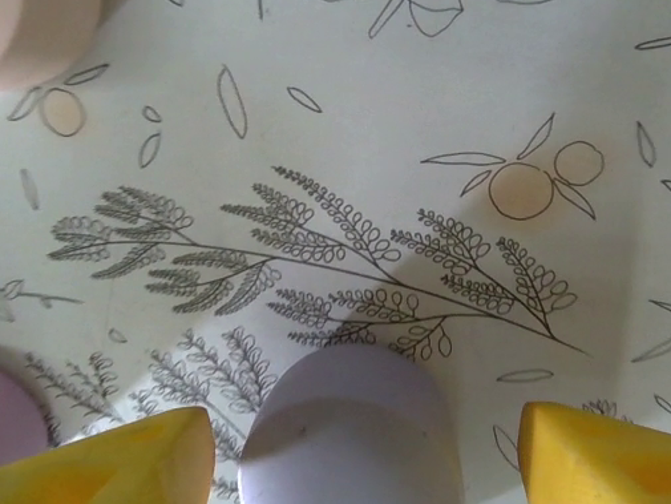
- For the spot at pixel (64, 237) and the spot at pixel (81, 474), which is farther from the camera? Answer in a sentence.
- The spot at pixel (64, 237) is further away.
- Need depth of the spot at pixel (506, 250) from the camera. Tell me briefly.
- Estimated at 97mm.
- What distance is the spot at pixel (488, 499) from the camera at? Tell me briefly.
- Estimated at 117mm.
- Between the spot at pixel (170, 334) and the spot at pixel (351, 32), which is nearer the lens? Answer in a sentence.
- The nearer one is the spot at pixel (351, 32).
- Estimate, in the real 3D scene, the distance from the spot at pixel (64, 237) to the spot at pixel (170, 334). Answer in a sentence.
- My estimate is 30mm.
- What is the direct line distance between the spot at pixel (351, 32) and the spot at pixel (488, 499)? Tell me briefly.
- Roughly 103mm.
